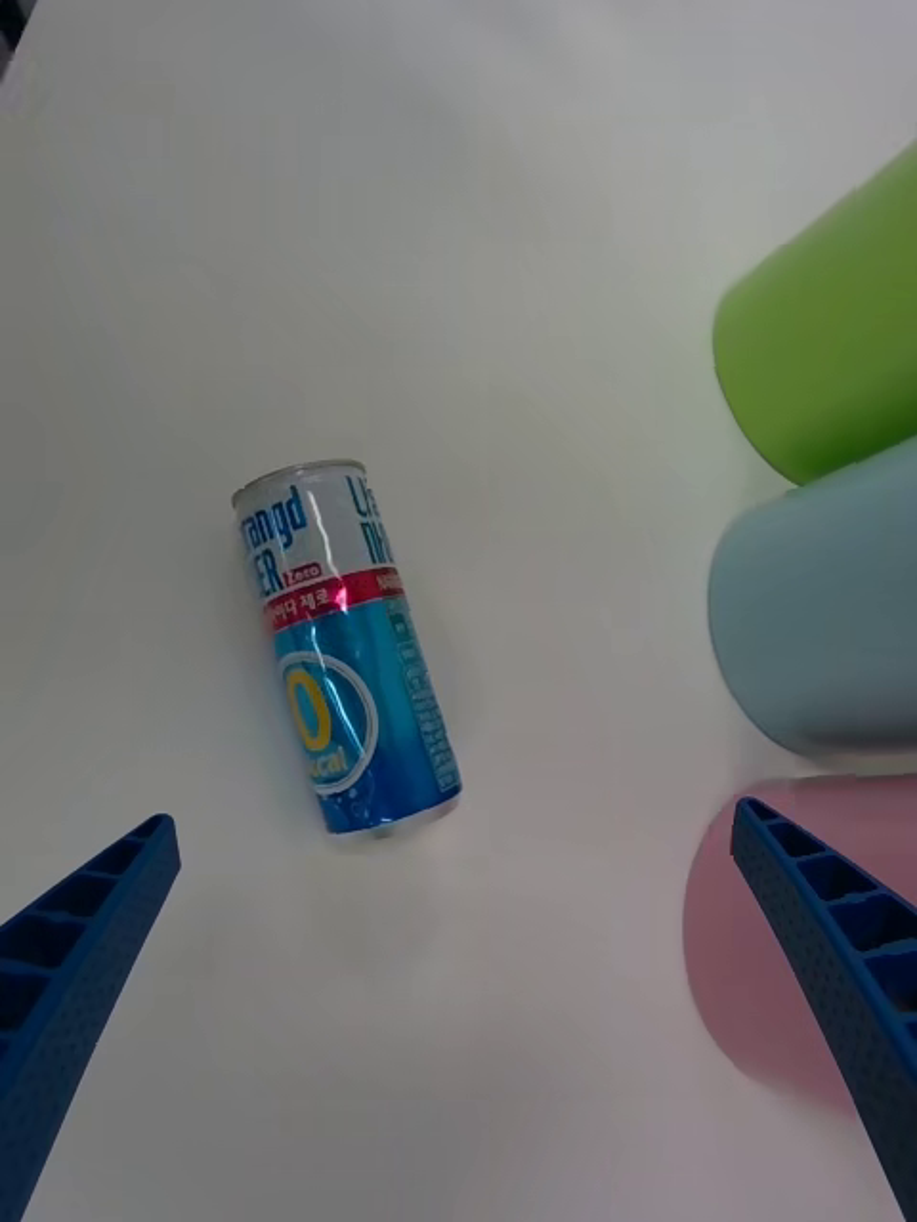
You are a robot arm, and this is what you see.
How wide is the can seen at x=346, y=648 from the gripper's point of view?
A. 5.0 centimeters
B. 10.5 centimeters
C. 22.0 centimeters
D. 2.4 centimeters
A. 5.0 centimeters
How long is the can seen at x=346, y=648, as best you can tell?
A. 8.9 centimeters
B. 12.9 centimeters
B. 12.9 centimeters
